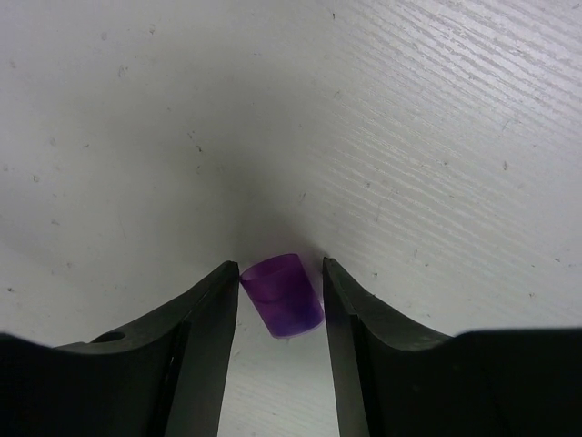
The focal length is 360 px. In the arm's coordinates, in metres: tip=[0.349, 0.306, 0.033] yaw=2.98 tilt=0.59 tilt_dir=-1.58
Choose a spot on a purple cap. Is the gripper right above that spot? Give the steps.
Purple cap: at (277, 286)
Going straight down, the gripper lands at: (280, 267)
Offset right in the image ≈ 0.000 m
Offset up in the image ≈ -0.004 m
Image right, in the arm's axes = (cos(yaw), sin(yaw)) = (cos(2.98), sin(2.98)) = (-0.987, 0.161)
Image up, in the arm's axes = (-sin(yaw), cos(yaw)) = (-0.161, -0.987)
Move = offset right × image right + offset up × image up = 0.000 × (-0.987, 0.161) + (-0.004) × (-0.161, -0.987) = (0.001, 0.004) m
Target = tip + move = (0.349, 0.306) + (0.001, 0.004) = (0.350, 0.310) m
Length of the move = √(0.001² + 0.004²) = 0.004 m
Lined up (within 0.02 m)? 0.004 < 0.02, so yes
